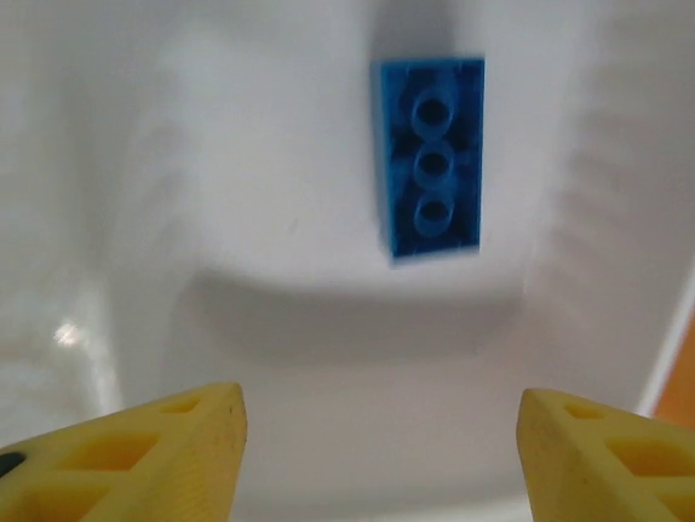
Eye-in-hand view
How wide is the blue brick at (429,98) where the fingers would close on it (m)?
roughly 0.033 metres
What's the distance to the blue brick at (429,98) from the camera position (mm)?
roughly 148 millimetres
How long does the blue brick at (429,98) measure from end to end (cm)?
roughly 6.2 centimetres
